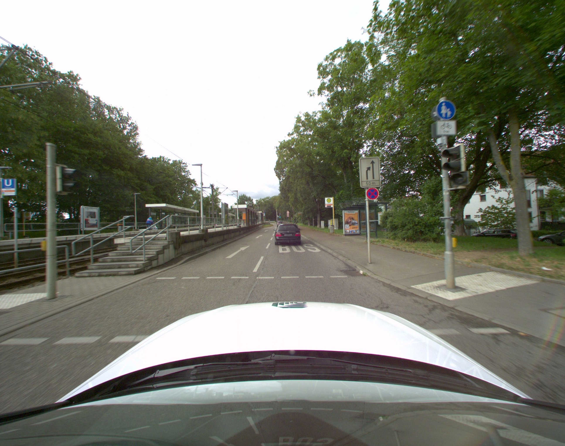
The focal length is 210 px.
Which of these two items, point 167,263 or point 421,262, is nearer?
point 421,262

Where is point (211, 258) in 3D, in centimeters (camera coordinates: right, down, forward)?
(-328, 160, 927)

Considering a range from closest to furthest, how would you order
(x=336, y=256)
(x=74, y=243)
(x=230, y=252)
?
(x=336, y=256)
(x=230, y=252)
(x=74, y=243)

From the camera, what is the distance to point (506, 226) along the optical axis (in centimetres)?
2274

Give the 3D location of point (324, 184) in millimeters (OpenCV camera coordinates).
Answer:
(4113, -4056, 23054)

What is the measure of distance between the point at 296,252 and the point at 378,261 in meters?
4.34

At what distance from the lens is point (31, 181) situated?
21336mm

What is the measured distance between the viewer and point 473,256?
711 cm

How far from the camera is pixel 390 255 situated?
8.34 metres

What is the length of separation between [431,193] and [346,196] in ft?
34.3

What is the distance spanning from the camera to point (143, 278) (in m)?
5.89

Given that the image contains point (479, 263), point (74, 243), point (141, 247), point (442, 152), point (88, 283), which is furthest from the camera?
point (74, 243)

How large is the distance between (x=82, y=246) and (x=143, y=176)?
93.9 feet

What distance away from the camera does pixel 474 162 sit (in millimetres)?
17603

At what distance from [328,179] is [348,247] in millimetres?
12291

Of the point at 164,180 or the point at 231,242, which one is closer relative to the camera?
the point at 231,242

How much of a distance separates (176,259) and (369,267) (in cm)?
734

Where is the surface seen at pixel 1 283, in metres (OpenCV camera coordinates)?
(-8.67, 1.86, 6.44)

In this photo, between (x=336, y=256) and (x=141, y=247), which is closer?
(x=141, y=247)

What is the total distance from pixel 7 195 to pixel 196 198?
64446 mm

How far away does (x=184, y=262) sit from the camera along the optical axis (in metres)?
8.34

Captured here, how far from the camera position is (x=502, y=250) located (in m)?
8.53

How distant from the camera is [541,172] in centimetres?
1710
